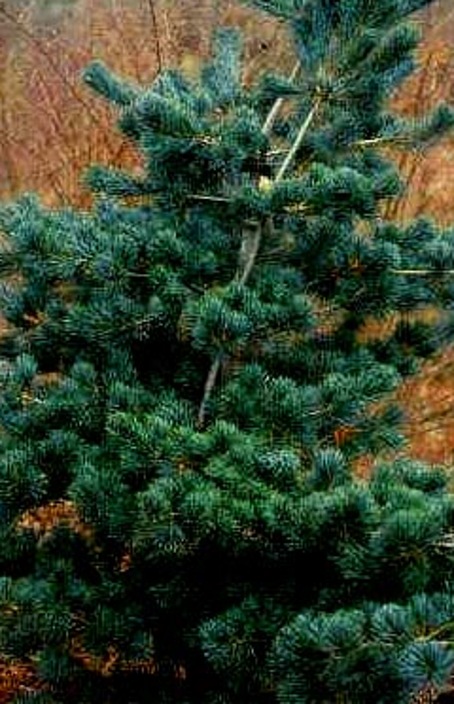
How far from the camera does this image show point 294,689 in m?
2.45

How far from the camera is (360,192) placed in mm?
2721

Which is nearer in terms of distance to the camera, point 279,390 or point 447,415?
point 279,390

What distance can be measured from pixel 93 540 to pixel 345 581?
57cm

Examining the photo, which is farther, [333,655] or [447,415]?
[447,415]

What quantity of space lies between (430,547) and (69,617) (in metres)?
0.73

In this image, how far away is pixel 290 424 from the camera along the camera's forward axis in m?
2.73

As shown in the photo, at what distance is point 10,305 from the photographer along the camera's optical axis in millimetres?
2878

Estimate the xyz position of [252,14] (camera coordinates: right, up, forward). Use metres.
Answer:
(0.11, 1.48, 6.17)

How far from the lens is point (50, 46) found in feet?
20.0

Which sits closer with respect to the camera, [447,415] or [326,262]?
[326,262]

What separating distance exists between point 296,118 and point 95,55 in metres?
2.93

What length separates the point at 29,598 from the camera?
8.92 ft

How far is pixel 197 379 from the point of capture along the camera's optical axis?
290 cm

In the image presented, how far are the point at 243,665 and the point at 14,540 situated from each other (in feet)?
1.91

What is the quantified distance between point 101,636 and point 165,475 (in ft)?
1.33

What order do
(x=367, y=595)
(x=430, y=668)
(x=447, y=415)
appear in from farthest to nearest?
(x=447, y=415) → (x=367, y=595) → (x=430, y=668)

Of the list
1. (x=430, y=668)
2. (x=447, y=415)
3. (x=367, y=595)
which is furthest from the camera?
(x=447, y=415)

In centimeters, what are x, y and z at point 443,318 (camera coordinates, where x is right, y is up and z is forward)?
(46, 7, 299)

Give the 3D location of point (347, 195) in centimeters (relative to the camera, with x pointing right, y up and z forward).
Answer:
(23, 30, 273)

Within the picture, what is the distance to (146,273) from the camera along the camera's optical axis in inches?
110

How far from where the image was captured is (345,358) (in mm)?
2887

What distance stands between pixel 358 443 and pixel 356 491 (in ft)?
1.69
